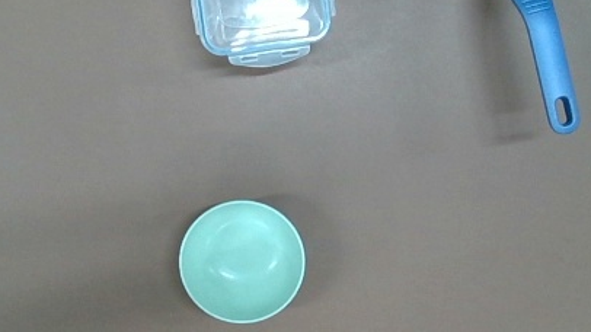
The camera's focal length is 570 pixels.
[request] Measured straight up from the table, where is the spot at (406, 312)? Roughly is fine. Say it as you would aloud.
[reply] zero centimetres
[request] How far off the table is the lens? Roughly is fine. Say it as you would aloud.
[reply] sixty-three centimetres
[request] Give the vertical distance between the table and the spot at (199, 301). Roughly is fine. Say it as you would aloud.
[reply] three centimetres
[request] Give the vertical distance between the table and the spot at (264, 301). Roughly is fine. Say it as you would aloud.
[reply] two centimetres
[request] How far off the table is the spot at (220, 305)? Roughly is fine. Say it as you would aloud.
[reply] two centimetres
